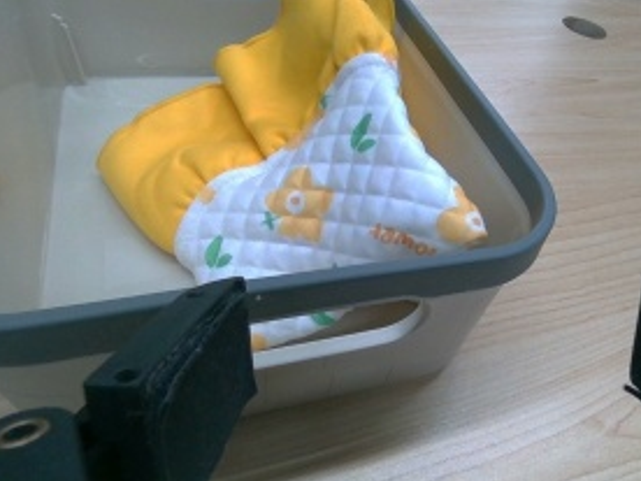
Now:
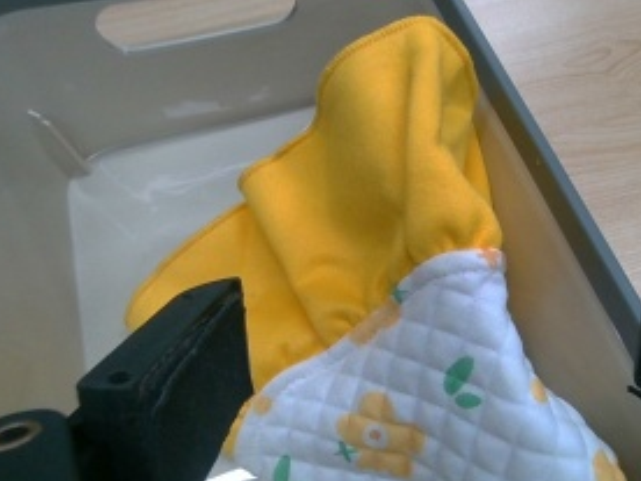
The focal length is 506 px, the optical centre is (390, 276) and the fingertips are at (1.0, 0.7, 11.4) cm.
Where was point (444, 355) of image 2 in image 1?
[352, 120]
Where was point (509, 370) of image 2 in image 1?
[395, 114]
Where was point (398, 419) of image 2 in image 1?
[315, 185]
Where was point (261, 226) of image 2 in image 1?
[226, 88]
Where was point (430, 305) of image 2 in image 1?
[346, 92]
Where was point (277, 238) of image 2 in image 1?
[237, 91]
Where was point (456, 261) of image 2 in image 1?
[365, 59]
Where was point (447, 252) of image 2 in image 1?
[359, 54]
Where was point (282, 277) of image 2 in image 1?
[238, 121]
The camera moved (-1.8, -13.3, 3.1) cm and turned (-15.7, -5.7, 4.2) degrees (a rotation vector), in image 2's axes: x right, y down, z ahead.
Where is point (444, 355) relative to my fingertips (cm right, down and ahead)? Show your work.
Match in image 1: (352, 120)
Lens distortion: small
Without the rotation = (352, 120) rotated by (15.7, 5.7, -4.2) degrees = (383, -48)
Shift in y = -48 − 355 = -403 px
Pixels from centre = -48 − 276 = -324 px
Depth = (focal length × move down − pixels from centre × move ahead) / shift = (506 × (-13.3) − (-324) × 3.1) / (-403) = (-6729.8 − (-1004.4)) / (-403) = -5725.4 / (-403) = 14.2 cm
Right of the camera = (x − centre x) × depth / focal length = (444 − 390) × 14.2 / 506 = 1.5 cm
Down from the camera = (y − centre y) × depth / focal length = (355 − 276) × 14.2 / 506 = 2.2 cm
Offset = (right, down, depth) − fingertips = (1.5, 2.2, 14.2) − (1.0, 0.7, 11.4) = (0.5, 1.5, 2.8) cm
Would the fingertips close on that exact spot? no
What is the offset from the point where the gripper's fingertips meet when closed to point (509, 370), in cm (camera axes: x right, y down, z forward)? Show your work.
Match in image 1: (395, 114)
Lens distortion: small
Without the rotation = (395, 114) rotated by (15.7, 5.7, -4.2) degrees = (431, -62)
Shift in y = -62 − 370 = -432 px
Pixels from centre = -62 − 276 = -338 px
Depth = (focal length × move down − pixels from centre × move ahead) / shift = (506 × (-13.3) − (-338) × 3.1) / (-432) = (-6729.8 − (-1047.8)) / (-432) = -5682 / (-432) = 13.2 cm
Right of the camera = (x − centre x) × depth / focal length = (509 − 390) × 13.2 / 506 = 3.1 cm
Down from the camera = (y − centre y) × depth / focal length = (370 − 276) × 13.2 / 506 = 2.5 cm
Offset = (right, down, depth) − fingertips = (3.1, 2.5, 13.2) − (1.0, 0.7, 11.4) = (2.1, 1.8, 1.8) cm
Would the fingertips close on that exact spot? no
